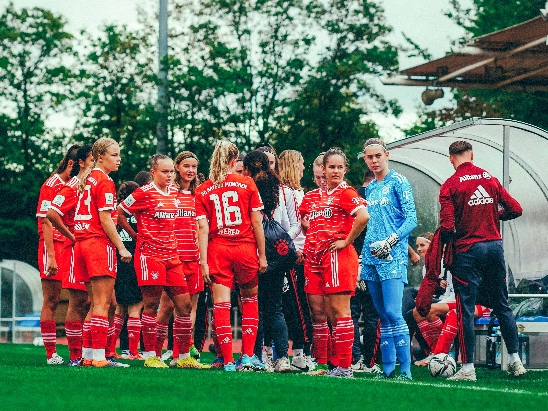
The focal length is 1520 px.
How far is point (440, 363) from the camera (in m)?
13.64
